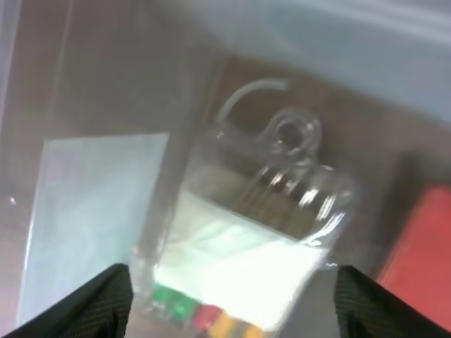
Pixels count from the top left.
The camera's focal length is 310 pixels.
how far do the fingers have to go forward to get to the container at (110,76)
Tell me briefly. 0.113 m along the approach axis.
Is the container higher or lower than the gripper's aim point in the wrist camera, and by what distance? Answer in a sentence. Jog 0.046 m up.
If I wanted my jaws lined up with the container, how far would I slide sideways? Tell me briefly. Roughly 0.071 m to the left.
